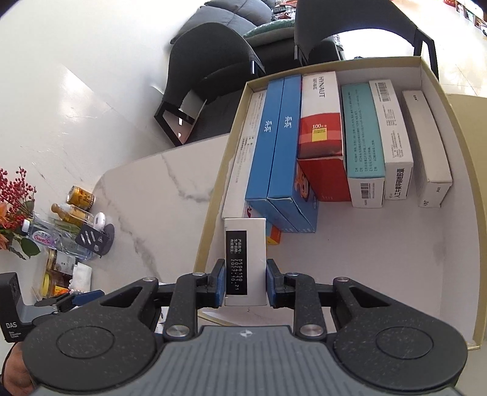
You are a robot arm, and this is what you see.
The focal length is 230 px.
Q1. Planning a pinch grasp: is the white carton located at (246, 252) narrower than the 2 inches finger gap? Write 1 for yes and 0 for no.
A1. 1

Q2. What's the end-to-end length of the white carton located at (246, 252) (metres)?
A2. 0.053 metres.

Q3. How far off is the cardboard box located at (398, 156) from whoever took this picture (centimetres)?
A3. 18.0 centimetres.

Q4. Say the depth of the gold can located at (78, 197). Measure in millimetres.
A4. 606 millimetres.

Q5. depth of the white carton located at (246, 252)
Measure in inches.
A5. 5.2 inches.

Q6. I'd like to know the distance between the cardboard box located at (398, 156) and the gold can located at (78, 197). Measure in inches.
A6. 32.2 inches.

